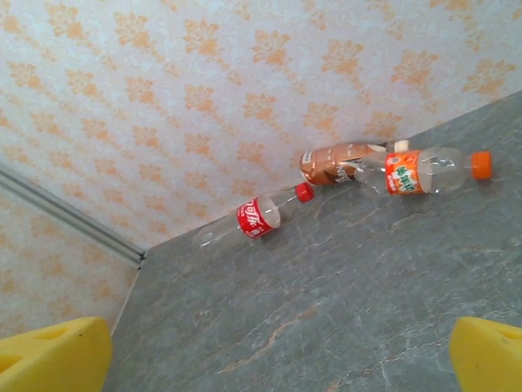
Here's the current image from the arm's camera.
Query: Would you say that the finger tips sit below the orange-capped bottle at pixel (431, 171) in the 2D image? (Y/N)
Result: Y.
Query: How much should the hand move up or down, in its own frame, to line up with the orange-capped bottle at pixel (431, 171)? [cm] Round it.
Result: Down by 6 cm.
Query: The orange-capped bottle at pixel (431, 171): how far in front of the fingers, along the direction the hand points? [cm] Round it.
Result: About 30 cm.
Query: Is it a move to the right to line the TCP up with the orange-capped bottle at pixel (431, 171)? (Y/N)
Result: Y.
